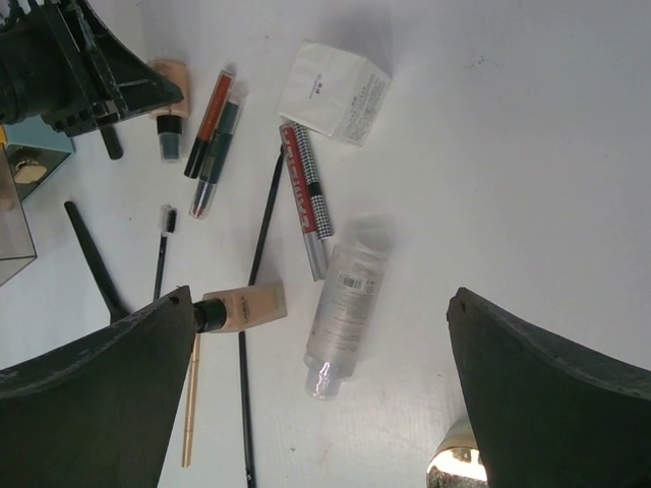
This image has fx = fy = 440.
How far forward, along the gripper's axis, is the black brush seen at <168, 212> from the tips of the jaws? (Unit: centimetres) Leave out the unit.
22.0
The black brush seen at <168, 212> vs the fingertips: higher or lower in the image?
higher
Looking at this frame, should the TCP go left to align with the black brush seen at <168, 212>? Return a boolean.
true
